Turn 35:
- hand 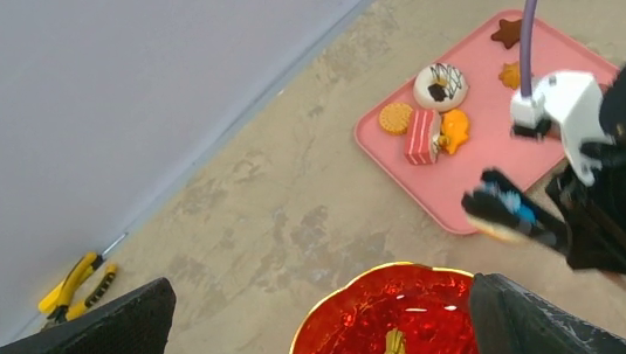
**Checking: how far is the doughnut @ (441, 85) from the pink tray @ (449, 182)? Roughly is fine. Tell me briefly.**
roughly 13 cm

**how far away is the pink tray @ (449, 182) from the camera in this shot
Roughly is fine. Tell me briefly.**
Looks like 60 cm.

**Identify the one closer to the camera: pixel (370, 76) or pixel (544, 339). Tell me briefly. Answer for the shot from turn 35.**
I'd say pixel (544, 339).

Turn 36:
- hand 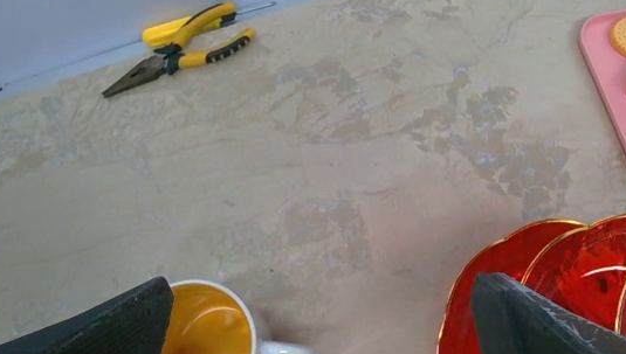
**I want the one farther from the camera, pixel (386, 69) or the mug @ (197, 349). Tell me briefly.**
Pixel (386, 69) is further.

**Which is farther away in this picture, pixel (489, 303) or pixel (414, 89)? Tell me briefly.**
Pixel (414, 89) is deeper.

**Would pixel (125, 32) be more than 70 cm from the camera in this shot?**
nope

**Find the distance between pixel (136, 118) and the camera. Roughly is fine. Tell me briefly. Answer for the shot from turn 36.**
52 cm, roughly.

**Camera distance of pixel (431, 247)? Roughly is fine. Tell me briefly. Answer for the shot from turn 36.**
Maybe 47 cm.

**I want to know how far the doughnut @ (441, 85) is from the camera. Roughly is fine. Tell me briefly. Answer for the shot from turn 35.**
Somewhere near 64 cm.

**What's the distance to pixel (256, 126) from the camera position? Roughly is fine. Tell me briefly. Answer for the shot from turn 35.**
I'd estimate 72 cm.

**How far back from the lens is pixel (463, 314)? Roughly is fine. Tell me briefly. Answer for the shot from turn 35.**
It's about 29 cm away.

